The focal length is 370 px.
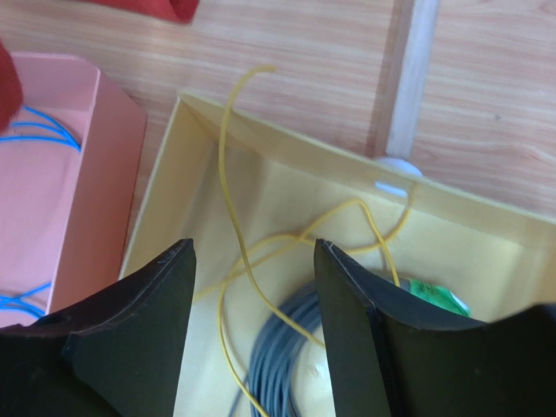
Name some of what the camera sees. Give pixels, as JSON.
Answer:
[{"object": "thin yellow cable", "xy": [223, 180]}, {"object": "grey cable coil", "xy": [280, 365]}]

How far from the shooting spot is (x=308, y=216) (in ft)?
0.642

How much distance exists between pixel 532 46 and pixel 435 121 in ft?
0.213

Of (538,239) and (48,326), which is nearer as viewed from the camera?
(48,326)

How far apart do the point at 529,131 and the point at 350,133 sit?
0.092 m

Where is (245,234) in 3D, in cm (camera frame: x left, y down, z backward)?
(1.7, 1.3, -19.5)

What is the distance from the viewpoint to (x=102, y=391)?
0.201 ft

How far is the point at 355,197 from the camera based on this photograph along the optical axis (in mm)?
196

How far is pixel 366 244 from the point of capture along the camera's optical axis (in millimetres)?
195

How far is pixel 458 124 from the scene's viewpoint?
200 millimetres

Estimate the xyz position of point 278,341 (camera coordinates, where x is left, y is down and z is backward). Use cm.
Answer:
(0.0, 6.4, -18.1)

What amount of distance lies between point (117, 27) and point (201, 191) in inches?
4.22

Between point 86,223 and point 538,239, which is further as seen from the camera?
point 538,239

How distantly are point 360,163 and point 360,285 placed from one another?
0.178ft

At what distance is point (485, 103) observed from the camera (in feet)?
0.659

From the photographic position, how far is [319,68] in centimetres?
20.3

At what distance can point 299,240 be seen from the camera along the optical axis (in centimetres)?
19.4
